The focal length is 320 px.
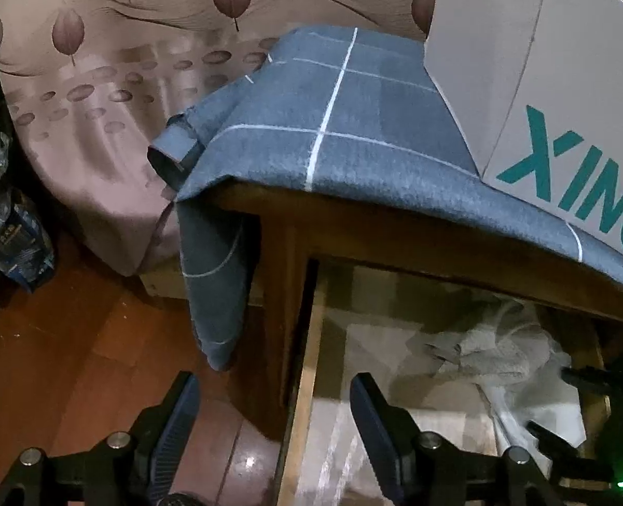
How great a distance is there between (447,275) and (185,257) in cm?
16.2

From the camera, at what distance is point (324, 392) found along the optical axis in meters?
0.27

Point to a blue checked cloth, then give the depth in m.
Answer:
[331,130], 0.130 m

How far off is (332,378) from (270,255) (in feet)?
0.48

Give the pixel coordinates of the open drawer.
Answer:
[305,401]

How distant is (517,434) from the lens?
0.790 feet

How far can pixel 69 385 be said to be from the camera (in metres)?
0.45

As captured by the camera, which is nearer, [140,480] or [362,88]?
[140,480]

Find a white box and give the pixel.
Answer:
[565,104]

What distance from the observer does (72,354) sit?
1.610 ft

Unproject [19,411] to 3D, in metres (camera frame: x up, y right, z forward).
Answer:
(-0.310, -0.593, 0.380)

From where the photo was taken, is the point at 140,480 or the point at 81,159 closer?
the point at 140,480

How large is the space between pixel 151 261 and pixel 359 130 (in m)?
0.47

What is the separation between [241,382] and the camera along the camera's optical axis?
20.08 inches

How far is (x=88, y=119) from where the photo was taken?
39.3 cm

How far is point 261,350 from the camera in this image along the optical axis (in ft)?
1.82

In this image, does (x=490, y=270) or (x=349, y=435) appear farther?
(x=349, y=435)

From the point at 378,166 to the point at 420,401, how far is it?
0.26 m

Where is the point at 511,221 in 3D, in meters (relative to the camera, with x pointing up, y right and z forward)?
(0.014, 0.079, 0.108)

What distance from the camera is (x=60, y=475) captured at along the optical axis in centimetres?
4.6
